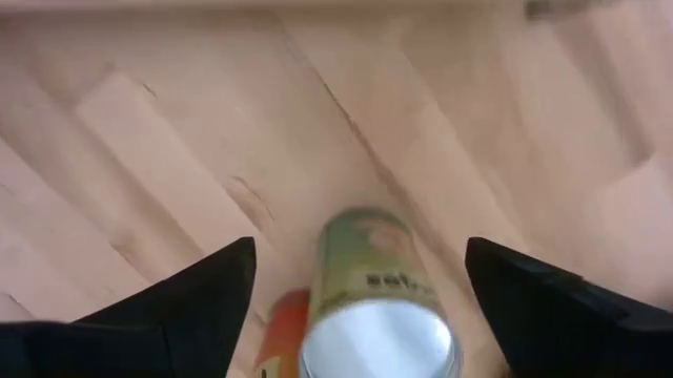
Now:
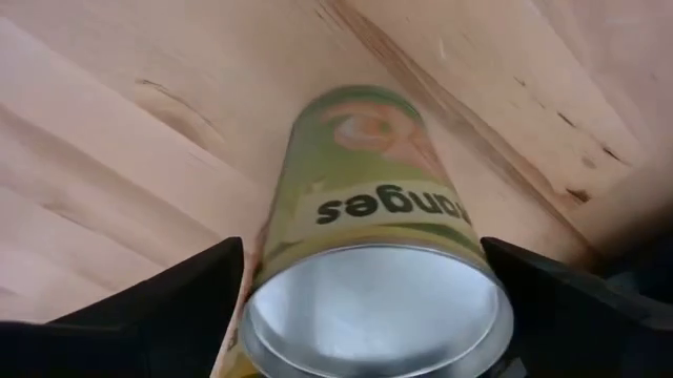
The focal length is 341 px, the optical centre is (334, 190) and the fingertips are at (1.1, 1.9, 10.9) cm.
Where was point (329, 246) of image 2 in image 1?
[373, 299]
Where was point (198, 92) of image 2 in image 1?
[270, 192]
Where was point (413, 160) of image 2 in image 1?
[412, 261]
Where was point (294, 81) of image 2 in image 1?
[334, 196]
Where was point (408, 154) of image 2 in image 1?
[409, 258]
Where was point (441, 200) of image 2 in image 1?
[427, 288]
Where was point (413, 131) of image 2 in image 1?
[410, 245]
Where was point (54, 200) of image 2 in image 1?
[124, 243]
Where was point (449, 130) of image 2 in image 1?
[429, 249]
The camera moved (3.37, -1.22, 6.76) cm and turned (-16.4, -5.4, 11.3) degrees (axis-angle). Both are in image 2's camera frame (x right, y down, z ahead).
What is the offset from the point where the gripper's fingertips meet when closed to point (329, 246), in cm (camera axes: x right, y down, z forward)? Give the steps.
Match in image 1: (373, 299)
Lens distortion: small
Corrected for the turn = (373, 299) rotated by (16.4, 5.4, -11.3) degrees = (414, 187)
Shift in x = 414 − 329 = 85 px
Pixels from centre = 414 − 334 = 80 px
Depth = (focal length × move right − pixels from centre × move ahead) ÷ shift = (341 × 3.37 − 80 × 6.76) ÷ 85 = (1149.17 − 540.8) ÷ 85 = 608.37 ÷ 85 = 7.2 cm
Right of the camera = (x − centre x) × depth ÷ focal length = (329 − 334) × 7.2 ÷ 341 = -0.1 cm
Down from the camera = (y − centre y) × depth ÷ focal length = (246 − 190) × 7.2 ÷ 341 = 1.2 cm
From the fingertips = (right, down, depth) − fingertips = (-0.1, 1.2, 7.2) − (1.1, 1.9, 10.9) = (-1.2, -0.7, -3.7) cm
Between the fingers? no
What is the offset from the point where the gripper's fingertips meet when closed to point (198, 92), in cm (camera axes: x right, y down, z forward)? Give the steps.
Match in image 1: (270, 192)
Lens distortion: small
Corrected for the turn = (270, 192) rotated by (16.4, 5.4, -11.3) degrees = (293, 103)
Shift in x = 293 − 198 = 95 px
Pixels from centre = 293 − 334 = -41 px
Depth = (focal length × move right − pixels from centre × move ahead) ÷ shift = (341 × 3.37 − (-41) × 6.76) ÷ 95 = (1149.17 − (-277.16)) ÷ 95 = 1426.33 ÷ 95 = 15.0 cm
Right of the camera = (x − centre x) × depth ÷ focal length = (198 − 334) × 15.0 ÷ 341 = -6.0 cm
Down from the camera = (y − centre y) × depth ÷ focal length = (92 − 190) × 15.0 ÷ 341 = -4.3 cm
From the fingertips = (right, down, depth) − fingertips = (-6.0, -4.3, 15.0) − (1.1, 1.9, 10.9) = (-7.1, -6.2, 4.1) cm
Between the fingers? no
